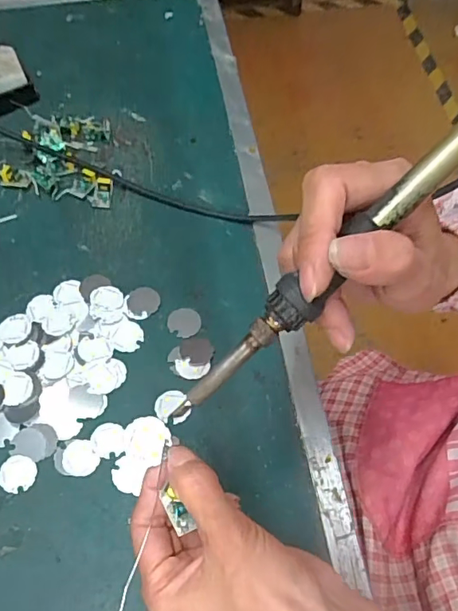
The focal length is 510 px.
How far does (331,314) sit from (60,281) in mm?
241

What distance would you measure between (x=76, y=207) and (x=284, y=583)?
1.129 ft

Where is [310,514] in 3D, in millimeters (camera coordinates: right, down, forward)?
(52, 133, 306)

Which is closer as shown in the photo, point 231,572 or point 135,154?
point 231,572

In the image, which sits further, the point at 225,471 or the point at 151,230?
the point at 151,230

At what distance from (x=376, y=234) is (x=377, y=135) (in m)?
1.59

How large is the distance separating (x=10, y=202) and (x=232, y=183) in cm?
18.5

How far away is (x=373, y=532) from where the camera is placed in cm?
38.7

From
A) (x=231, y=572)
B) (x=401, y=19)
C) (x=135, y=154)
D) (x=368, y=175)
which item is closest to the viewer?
(x=231, y=572)

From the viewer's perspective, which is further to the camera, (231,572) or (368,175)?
(368,175)

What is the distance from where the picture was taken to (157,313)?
15.23 inches

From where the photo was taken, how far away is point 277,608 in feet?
0.62

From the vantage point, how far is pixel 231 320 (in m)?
0.38

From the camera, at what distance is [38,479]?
313mm

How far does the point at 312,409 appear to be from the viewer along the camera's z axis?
0.35m

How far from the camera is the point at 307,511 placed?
0.31 m

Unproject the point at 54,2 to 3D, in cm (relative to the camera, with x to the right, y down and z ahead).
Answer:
(-18.2, -30.4, 58.9)

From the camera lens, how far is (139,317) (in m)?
0.38

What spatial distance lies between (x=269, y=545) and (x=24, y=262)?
30.1cm

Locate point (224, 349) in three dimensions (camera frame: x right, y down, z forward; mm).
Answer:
(-4, 34, 369)

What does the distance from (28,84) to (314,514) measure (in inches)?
17.29

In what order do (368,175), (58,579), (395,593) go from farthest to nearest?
(395,593) → (58,579) → (368,175)

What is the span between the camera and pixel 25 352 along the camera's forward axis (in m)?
0.36
